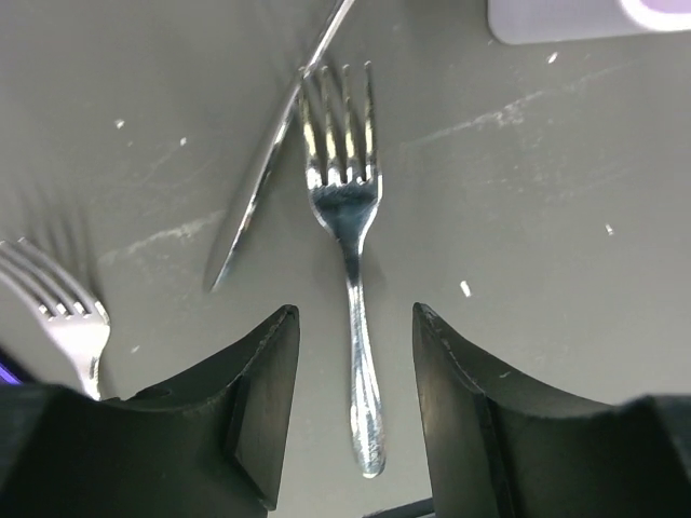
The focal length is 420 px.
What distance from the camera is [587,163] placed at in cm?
15.7

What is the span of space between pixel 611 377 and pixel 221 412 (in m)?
0.201

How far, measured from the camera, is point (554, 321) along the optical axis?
18.6 cm

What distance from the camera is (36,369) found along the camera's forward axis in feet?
0.588

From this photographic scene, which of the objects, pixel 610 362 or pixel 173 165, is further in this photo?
pixel 610 362

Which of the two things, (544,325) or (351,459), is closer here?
(544,325)

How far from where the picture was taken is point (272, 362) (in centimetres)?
10.4

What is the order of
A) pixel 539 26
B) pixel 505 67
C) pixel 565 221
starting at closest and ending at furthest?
pixel 539 26, pixel 505 67, pixel 565 221

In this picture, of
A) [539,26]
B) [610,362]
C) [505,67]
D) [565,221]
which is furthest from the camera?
[610,362]

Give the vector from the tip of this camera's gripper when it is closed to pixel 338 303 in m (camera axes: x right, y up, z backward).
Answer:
(-0.006, 0.001, -0.026)

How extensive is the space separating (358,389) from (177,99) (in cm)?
13.9

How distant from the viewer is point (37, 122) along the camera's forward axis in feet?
0.459

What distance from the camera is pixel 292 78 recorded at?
0.139 m

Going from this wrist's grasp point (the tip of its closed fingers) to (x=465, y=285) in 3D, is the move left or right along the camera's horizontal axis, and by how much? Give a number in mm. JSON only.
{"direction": "right", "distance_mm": 47}

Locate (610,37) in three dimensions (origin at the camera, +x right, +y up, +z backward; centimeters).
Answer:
(8.7, 7.5, -14.0)

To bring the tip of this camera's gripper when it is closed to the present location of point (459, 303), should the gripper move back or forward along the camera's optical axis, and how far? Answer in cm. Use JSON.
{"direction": "forward", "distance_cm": 3.0}

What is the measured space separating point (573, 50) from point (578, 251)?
0.252ft

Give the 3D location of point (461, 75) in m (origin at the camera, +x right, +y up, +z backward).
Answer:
(0.037, 0.063, -0.142)

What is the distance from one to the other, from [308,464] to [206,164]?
15.4 cm

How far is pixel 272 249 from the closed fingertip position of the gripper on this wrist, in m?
0.042

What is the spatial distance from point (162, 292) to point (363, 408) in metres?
0.103

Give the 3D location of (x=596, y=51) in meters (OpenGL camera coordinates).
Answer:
(0.083, 0.071, -0.142)

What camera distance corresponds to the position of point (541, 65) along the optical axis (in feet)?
0.467

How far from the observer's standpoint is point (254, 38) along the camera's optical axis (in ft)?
0.439

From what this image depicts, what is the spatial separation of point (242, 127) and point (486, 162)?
0.088m

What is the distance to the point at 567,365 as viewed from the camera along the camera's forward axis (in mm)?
197

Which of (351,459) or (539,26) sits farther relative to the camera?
(351,459)
